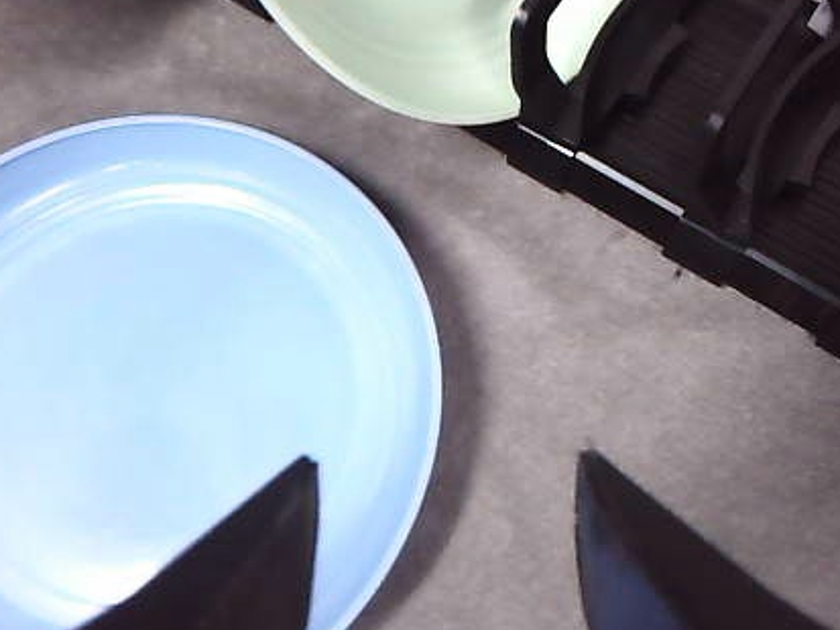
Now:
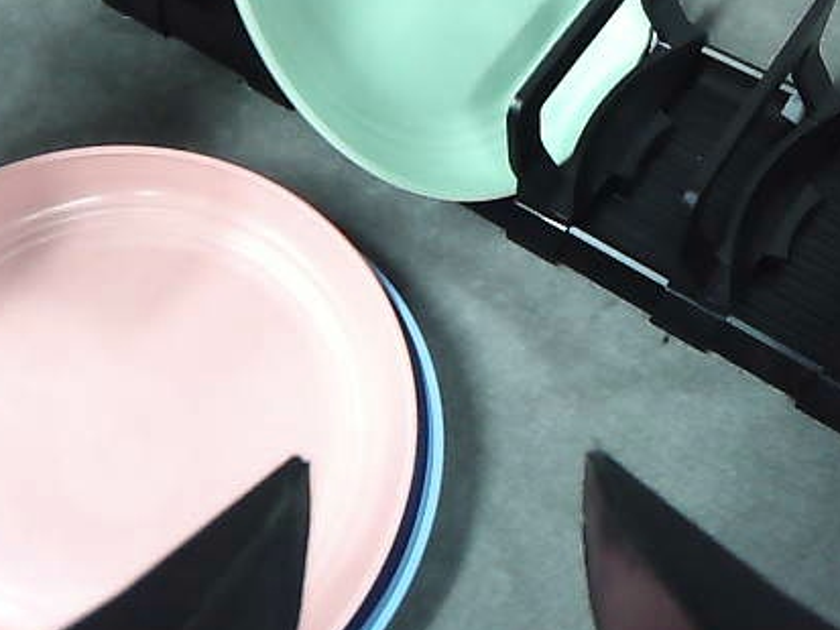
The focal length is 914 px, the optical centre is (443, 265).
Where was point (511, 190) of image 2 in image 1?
[513, 111]
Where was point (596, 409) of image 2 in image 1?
[603, 348]
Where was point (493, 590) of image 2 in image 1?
[494, 539]
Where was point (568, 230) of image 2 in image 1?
[575, 156]
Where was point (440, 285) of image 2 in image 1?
[436, 216]
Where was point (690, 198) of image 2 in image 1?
[715, 123]
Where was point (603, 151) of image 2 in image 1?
[613, 68]
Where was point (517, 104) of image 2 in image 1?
[522, 16]
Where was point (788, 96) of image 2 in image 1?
[816, 6]
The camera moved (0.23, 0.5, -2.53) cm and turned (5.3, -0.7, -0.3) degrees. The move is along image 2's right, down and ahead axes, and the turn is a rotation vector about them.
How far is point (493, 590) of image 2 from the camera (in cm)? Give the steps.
Match in image 1: (494, 539)
Lens distortion: small
Without the rotation = (494, 539) rotated by (-5.3, 0.7, 0.3) degrees = (505, 635)
Disparity in y = 635 - 590 = 45 px
Pixels from centre = 635 - 265 = 370 px
Depth = (focal length * move down - pixels from centre * move ahead) / disparity = (914 * 0.5 - 370 * (-2.53)) / 45 = (457 - (-936.1)) / 45 = 1393.1 / 45 = 31.0 cm
